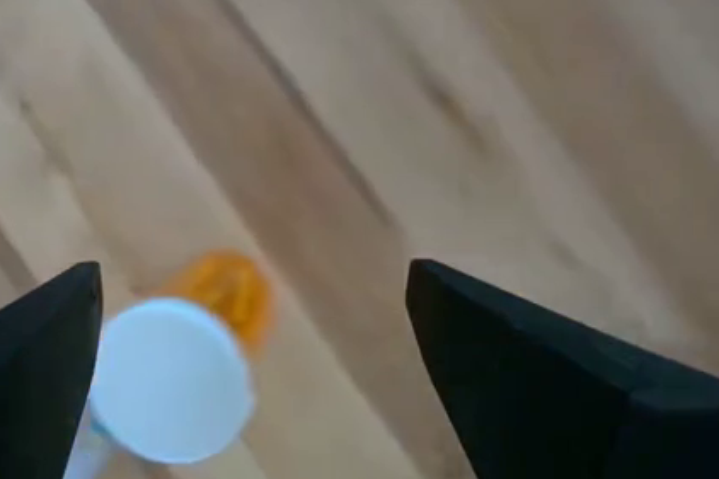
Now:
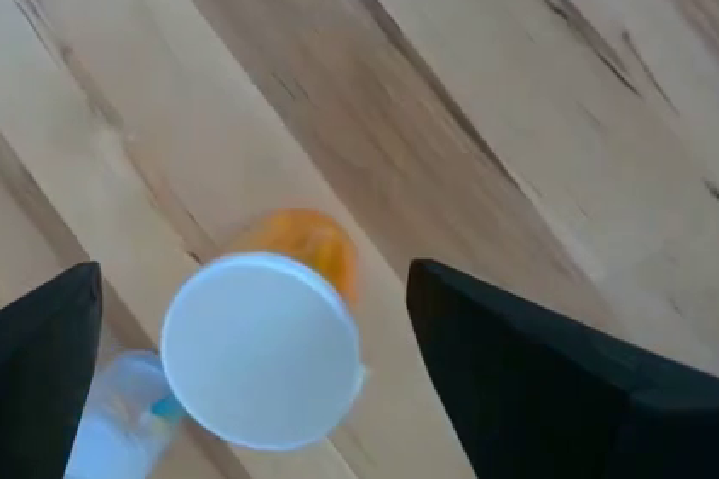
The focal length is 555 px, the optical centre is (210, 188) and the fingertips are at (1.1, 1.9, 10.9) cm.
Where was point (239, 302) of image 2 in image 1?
[152, 340]
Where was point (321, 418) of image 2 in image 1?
[218, 435]
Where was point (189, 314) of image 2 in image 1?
[119, 348]
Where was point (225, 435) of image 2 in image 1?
[144, 452]
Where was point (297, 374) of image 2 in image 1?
[198, 400]
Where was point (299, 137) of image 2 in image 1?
[222, 188]
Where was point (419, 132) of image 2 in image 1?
[322, 186]
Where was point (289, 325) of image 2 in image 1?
[193, 362]
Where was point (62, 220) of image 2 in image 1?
[19, 256]
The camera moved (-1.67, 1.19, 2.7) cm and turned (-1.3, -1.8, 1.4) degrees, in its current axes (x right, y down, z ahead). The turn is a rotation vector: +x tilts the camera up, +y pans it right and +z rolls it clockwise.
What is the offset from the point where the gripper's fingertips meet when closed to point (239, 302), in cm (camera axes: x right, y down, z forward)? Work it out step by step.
In image 1: (152, 340)
Lens distortion: small
With the camera's turn undone = (152, 340) rotated by (1.3, 1.8, -1.4) degrees = (173, 327)
Parallax in x = 173 - 239 = -66 px
Pixels from centre = 173 - 210 = -37 px
Depth = (focal length × move right - pixels from centre × move ahead) / parallax = (555 × (-1.67) - (-37) × 2.7) / (-66) = (-926.85 - (-99.9)) / (-66) = -826.95 / (-66) = 12.5 cm
Right of the camera = (x - centre x) × depth / focal length = (239 - 210) × 12.5 / 555 = 0.7 cm
Down from the camera = (y - centre y) × depth / focal length = (302 - 188) × 12.5 / 555 = 2.6 cm
Offset = (right, down, depth) - fingertips = (0.7, 2.6, 12.5) - (1.1, 1.9, 10.9) = (-0.4, 0.7, 1.6) cm
Between the fingers? maybe
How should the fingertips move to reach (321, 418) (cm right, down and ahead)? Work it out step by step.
In image 1: (218, 435)
Lens distortion: small
With the camera's turn undone = (218, 435) rotated by (1.3, 1.8, -1.4) degrees = (241, 420)
Parallax in x = 241 - 321 = -80 px
Pixels from centre = 241 - 210 = 31 px
Depth = (focal length × move right - pixels from centre × move ahead) / parallax = (555 × (-1.67) - 31 × 2.7) / (-80) = (-926.85 - 83.7) / (-80) = -1010.55 / (-80) = 12.6 cm
Right of the camera = (x - centre x) × depth / focal length = (321 - 210) × 12.6 / 555 = 2.5 cm
Down from the camera = (y - centre y) × depth / focal length = (418 - 188) × 12.6 / 555 = 5.2 cm
Offset = (right, down, depth) - fingertips = (2.5, 5.2, 12.6) - (1.1, 1.9, 10.9) = (1.4, 3.3, 1.7) cm
Between the fingers? no
